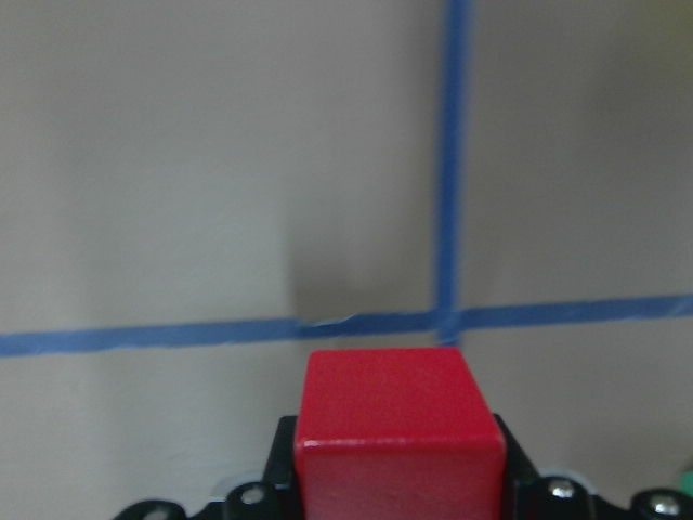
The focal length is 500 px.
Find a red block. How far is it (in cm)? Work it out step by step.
Position in the image: (401, 438)
Endpoints: (297, 433), (500, 433)
Size in the image = 500 - 297 = 203 px
True size: about 5.0 cm
Depth = focal length * true size / size in the image = 500 * 5.0 / 203 = 12.3 cm
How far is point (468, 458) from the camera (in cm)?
11.9
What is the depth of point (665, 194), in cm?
21.4
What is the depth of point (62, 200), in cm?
20.4
